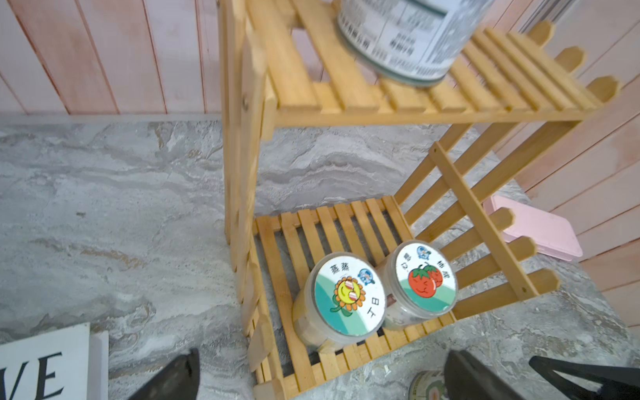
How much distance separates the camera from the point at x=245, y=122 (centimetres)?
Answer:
12.1
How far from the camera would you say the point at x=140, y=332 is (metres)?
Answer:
0.282
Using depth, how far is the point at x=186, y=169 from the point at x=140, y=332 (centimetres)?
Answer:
21.6
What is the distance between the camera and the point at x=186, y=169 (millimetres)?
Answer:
404
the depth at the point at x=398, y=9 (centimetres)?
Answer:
12.2
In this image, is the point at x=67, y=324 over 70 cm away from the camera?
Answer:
no
